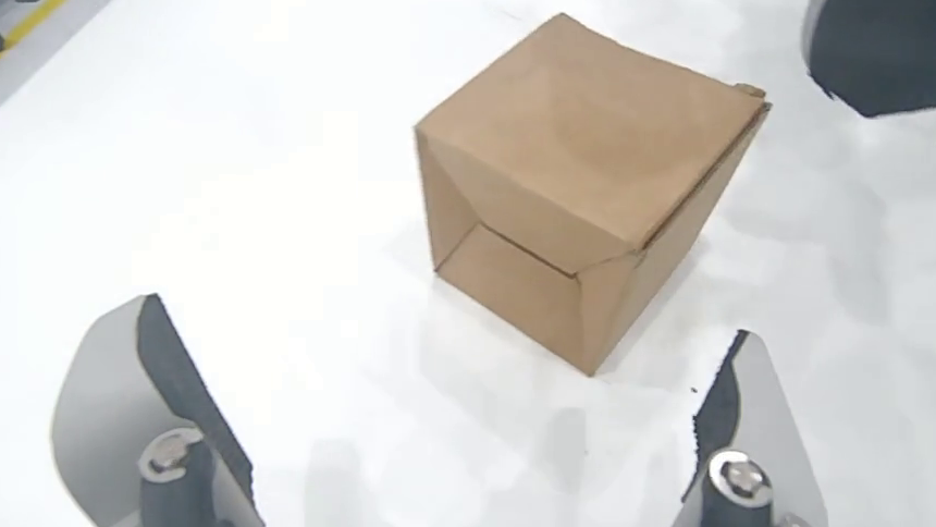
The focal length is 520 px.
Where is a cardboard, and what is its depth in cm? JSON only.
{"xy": [577, 169], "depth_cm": 14.9}
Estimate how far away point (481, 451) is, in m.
0.19
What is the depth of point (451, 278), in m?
0.22
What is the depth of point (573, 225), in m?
0.15
